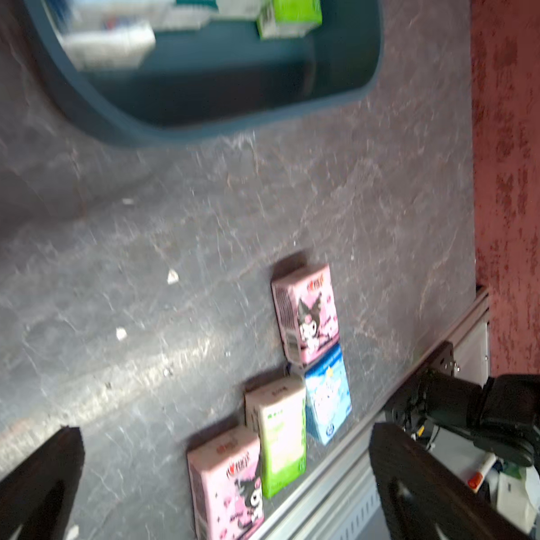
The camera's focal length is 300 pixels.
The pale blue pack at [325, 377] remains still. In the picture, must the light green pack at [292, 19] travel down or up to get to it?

down

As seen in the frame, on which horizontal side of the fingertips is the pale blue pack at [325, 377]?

right

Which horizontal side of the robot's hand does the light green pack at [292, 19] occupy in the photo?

right

